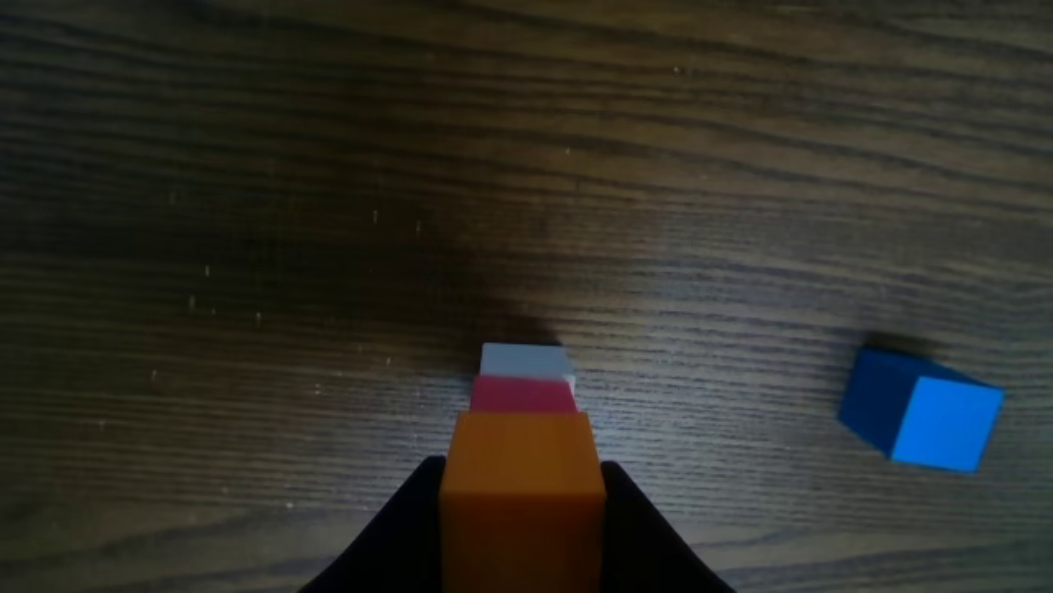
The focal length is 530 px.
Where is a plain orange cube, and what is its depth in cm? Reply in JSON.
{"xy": [520, 493], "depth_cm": 8.0}
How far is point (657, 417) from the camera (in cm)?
17.4
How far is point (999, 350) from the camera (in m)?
0.174
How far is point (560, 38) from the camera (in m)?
0.151
